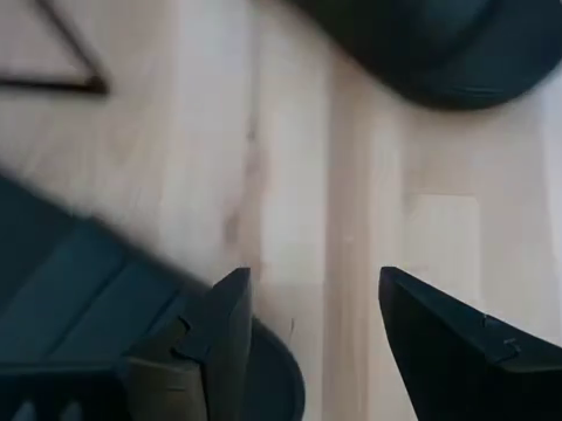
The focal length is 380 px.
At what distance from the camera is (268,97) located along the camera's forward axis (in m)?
0.232

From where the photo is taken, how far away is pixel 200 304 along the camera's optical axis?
79 millimetres

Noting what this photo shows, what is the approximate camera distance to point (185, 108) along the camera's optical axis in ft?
0.736

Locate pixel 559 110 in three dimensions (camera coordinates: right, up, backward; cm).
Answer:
(19.0, 6.8, -25.7)

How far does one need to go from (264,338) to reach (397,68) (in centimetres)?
16.2

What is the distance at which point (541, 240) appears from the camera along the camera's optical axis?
237 mm

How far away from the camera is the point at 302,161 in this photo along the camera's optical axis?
8.94 inches

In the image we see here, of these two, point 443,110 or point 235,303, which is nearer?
point 235,303

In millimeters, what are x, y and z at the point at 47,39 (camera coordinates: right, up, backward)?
(-137, 100, -221)

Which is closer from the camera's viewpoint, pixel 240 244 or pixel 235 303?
pixel 235 303

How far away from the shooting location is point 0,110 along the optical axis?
0.210 m

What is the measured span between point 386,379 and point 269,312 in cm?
7.5

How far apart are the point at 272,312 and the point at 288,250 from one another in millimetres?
35

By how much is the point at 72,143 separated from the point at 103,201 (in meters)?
0.038

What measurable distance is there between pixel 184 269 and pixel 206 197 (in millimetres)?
42

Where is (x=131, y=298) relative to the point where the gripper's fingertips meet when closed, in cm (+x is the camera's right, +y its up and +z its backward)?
(-7.1, -1.5, -4.3)

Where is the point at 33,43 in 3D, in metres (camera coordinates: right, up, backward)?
(-0.144, 0.097, -0.220)

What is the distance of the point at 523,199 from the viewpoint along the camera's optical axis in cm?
24.2

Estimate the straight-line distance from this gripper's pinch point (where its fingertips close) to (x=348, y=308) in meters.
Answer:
0.114

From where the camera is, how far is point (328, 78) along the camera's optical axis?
0.240 meters

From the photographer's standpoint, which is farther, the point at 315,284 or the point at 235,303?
the point at 315,284

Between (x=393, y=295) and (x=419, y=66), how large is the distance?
160mm

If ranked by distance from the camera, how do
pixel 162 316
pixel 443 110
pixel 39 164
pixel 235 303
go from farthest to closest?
pixel 443 110
pixel 39 164
pixel 162 316
pixel 235 303

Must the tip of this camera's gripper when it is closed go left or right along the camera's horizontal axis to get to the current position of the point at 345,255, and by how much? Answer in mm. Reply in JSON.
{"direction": "right", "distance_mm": 27}

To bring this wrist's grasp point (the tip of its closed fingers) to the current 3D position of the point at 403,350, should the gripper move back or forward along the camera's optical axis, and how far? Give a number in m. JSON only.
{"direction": "back", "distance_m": 0.019}

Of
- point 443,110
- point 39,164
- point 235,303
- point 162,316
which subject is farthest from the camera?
point 443,110

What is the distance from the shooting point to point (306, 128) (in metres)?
0.231
